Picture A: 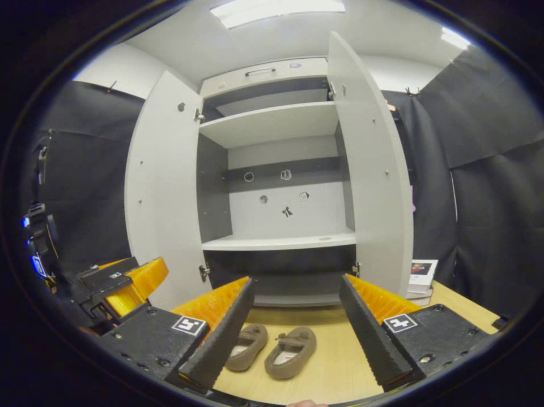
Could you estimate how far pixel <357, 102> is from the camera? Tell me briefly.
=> About 27.6 cm.
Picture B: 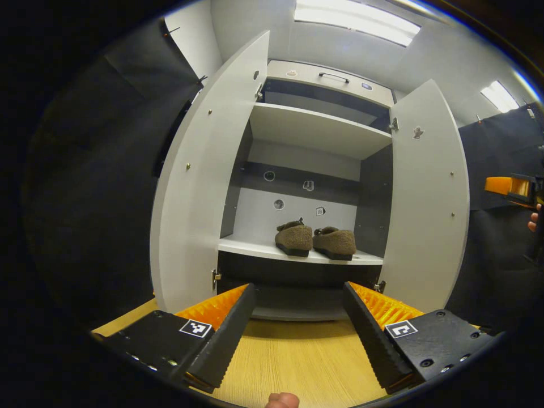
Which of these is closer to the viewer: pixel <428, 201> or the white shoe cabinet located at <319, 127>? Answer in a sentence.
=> Pretty sure it's pixel <428, 201>.
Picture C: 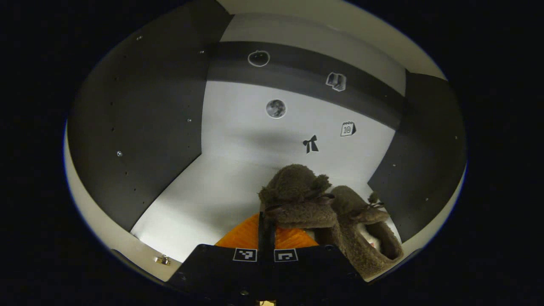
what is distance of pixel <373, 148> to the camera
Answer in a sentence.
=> The camera is 30.6 cm from pixel <373, 148>.
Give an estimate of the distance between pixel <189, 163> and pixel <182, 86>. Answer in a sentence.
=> It comes to 18.6 cm.
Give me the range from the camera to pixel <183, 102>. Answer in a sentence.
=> Pixel <183, 102> sits about 18.3 cm away.
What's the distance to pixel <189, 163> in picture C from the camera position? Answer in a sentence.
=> That's 26.4 cm.
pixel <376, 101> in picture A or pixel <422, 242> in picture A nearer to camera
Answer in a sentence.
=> Pixel <376, 101> in picture A is closer to the camera.
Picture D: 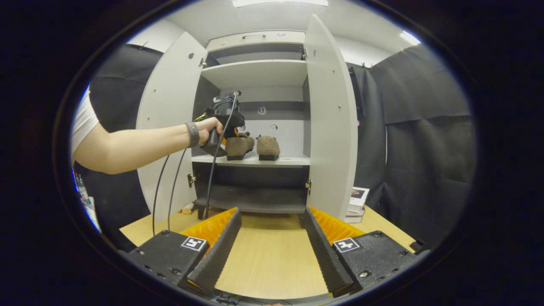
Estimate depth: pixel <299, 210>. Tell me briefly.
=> Maybe 41.5 cm.
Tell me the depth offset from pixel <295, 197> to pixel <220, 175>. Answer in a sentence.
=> It's 18.0 cm farther away.
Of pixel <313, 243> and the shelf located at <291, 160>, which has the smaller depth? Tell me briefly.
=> Looks like pixel <313, 243>.
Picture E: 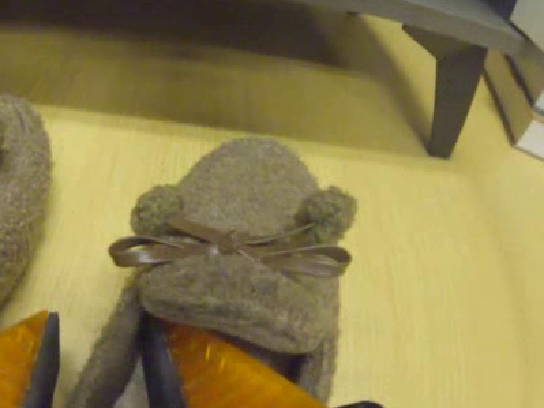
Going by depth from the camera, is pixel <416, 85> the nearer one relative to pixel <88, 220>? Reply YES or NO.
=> NO
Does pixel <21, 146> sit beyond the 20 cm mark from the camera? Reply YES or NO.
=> NO
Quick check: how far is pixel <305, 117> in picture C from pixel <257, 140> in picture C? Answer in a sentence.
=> The distance is about 13.0 cm.
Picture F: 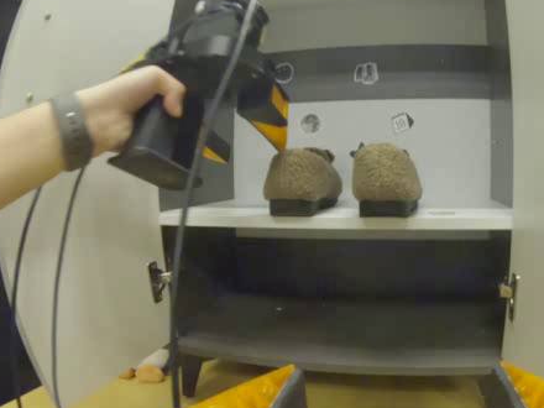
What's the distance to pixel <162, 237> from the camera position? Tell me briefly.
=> Somewhere near 53.0 cm.
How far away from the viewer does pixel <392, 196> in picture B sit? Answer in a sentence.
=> That's 48.6 cm.
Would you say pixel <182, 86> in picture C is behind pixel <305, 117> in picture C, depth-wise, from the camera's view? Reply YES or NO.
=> NO
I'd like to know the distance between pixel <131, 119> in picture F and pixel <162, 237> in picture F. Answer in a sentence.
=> The distance is about 28.2 cm.
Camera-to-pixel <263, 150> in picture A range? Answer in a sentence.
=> That's 77.6 cm.
